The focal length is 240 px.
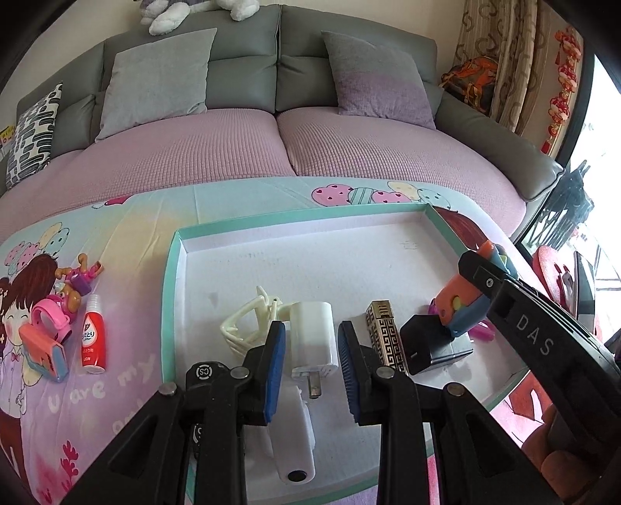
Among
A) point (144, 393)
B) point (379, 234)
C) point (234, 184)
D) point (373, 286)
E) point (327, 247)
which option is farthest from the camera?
point (234, 184)

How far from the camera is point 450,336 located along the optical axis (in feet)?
0.502

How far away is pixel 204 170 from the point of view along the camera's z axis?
345 millimetres

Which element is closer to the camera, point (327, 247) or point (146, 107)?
point (327, 247)

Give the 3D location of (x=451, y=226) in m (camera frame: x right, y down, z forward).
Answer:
(0.199, -0.058, 0.290)

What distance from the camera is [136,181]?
313 millimetres

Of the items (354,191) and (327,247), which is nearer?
(327,247)

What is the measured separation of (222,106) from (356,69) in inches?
18.37

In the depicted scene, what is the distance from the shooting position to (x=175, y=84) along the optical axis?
47.7 centimetres

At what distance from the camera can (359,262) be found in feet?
0.753

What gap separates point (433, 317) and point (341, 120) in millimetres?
608

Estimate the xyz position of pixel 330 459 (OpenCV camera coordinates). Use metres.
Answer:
(0.014, 0.126, 0.119)

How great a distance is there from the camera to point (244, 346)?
132mm

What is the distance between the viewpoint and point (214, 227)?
0.684 feet

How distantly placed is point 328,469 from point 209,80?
956mm

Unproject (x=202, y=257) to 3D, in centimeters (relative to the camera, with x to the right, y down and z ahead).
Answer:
(-10.2, -0.9, 21.3)

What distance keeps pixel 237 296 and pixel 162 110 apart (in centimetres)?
69.4

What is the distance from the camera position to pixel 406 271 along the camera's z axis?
228 millimetres

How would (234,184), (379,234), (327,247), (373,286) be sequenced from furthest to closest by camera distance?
1. (234,184)
2. (379,234)
3. (327,247)
4. (373,286)

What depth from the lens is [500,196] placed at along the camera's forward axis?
503 mm

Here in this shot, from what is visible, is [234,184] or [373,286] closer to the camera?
[373,286]

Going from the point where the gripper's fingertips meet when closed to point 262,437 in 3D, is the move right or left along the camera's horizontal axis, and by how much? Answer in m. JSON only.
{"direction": "left", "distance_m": 0.030}

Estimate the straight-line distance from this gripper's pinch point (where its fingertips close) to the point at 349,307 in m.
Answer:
0.074

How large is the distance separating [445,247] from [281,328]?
0.228m

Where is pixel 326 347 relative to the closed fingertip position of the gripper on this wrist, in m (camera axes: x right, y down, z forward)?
(0.010, 0.011, 0.000)

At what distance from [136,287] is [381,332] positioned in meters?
0.221

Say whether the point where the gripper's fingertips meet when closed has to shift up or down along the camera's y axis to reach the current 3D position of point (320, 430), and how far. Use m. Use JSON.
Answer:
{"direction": "down", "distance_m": 0.074}
